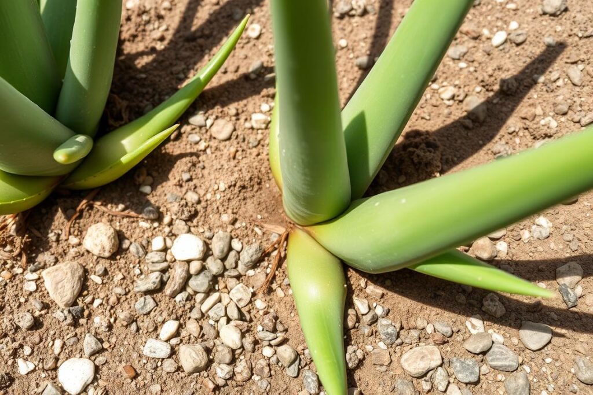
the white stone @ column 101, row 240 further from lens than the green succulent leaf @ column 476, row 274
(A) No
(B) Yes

B

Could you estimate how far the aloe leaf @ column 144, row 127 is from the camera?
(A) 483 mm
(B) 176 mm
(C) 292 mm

A

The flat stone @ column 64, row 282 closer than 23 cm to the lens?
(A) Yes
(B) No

B

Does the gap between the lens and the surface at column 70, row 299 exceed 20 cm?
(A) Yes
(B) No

A

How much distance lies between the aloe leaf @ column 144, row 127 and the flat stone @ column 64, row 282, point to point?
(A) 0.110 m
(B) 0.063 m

A

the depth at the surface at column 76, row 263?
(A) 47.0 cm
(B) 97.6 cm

A

